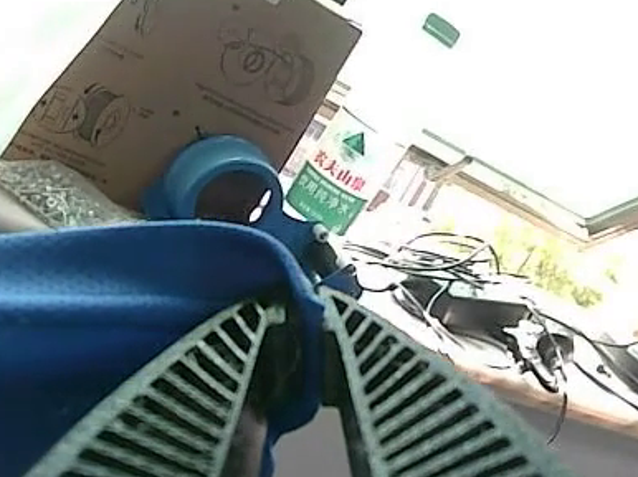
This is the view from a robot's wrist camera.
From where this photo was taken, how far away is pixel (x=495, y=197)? Depth: 112 cm.
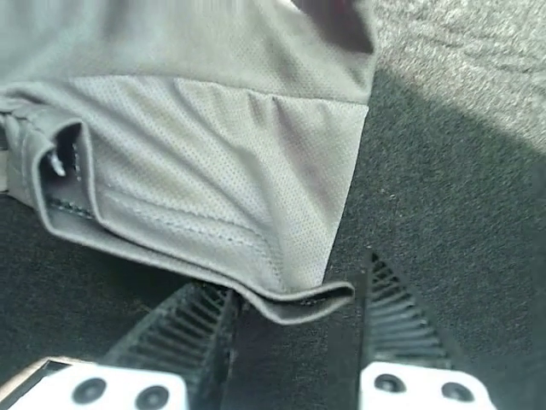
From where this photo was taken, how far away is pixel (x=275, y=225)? Depth: 16 cm.
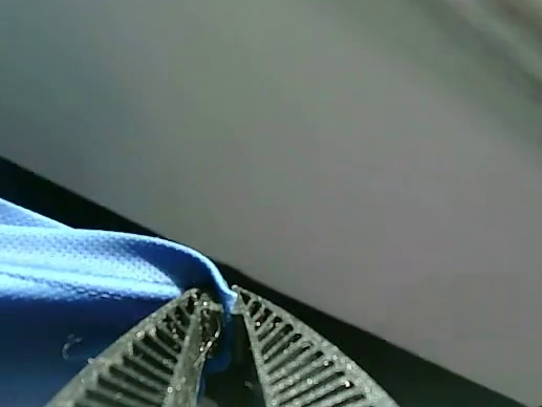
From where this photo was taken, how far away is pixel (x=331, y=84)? Depth: 28 cm.
